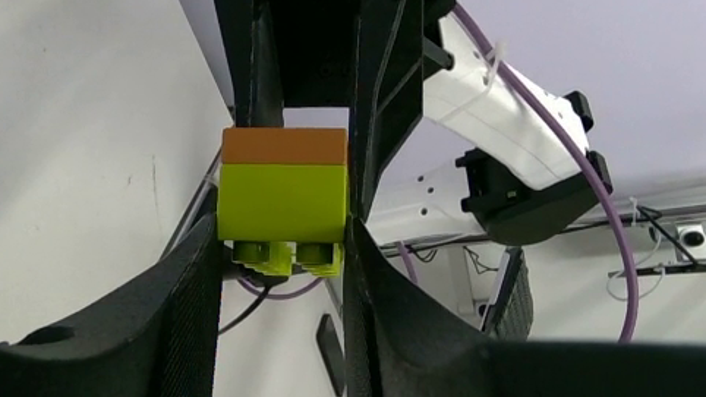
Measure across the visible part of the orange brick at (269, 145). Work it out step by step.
True span ≈ 3.0 cm
Edges: (223, 145), (346, 147)
Apparent span = √((346 − 223)² + (147 − 145)²) = 123 px
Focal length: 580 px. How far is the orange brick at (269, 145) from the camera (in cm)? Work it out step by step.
Depth = focal length × true span / apparent span = 580 × 3.0 / 123 = 14.1 cm
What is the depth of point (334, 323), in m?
1.147
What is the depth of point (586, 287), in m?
1.103
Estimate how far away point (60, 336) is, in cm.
7.3
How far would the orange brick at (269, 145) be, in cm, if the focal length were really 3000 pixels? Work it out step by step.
Depth = focal length × true span / apparent span = 3000 × 3.0 / 123 = 73.2 cm
